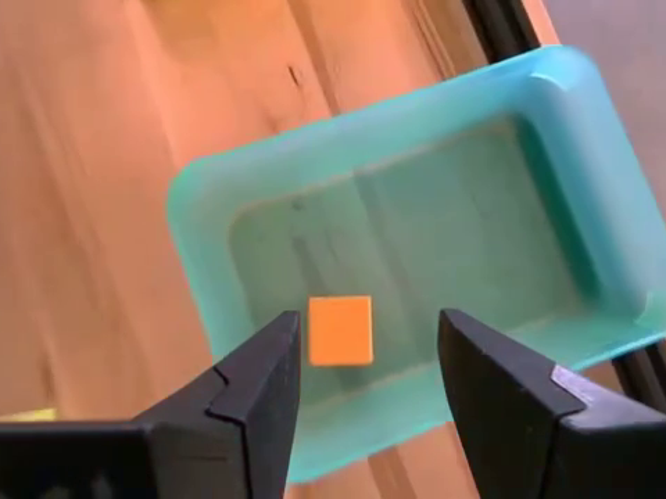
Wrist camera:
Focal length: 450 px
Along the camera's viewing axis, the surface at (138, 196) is 23.9cm out.
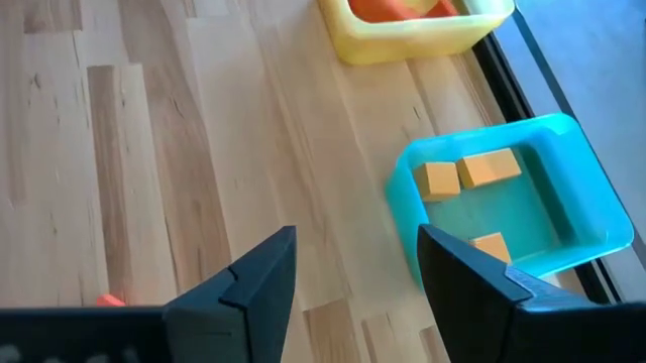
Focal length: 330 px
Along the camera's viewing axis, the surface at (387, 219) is 30.5cm out.
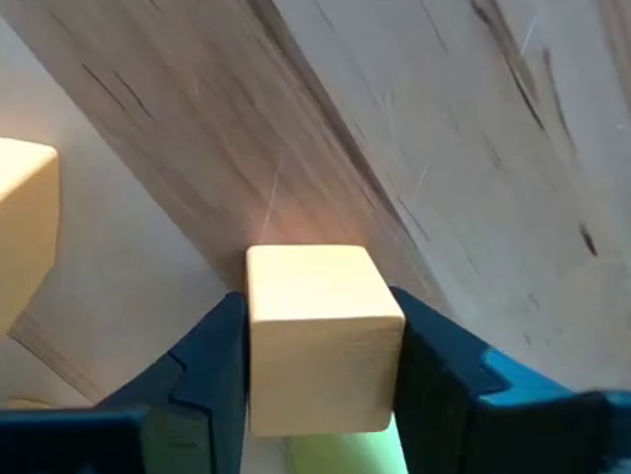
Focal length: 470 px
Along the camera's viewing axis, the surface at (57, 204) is 9.6cm out.
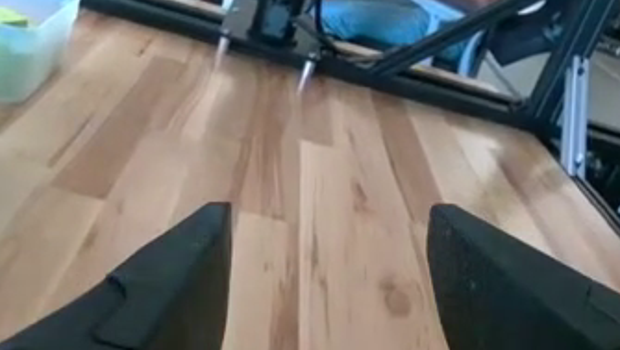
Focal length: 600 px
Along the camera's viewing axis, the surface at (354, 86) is 74.7cm out.
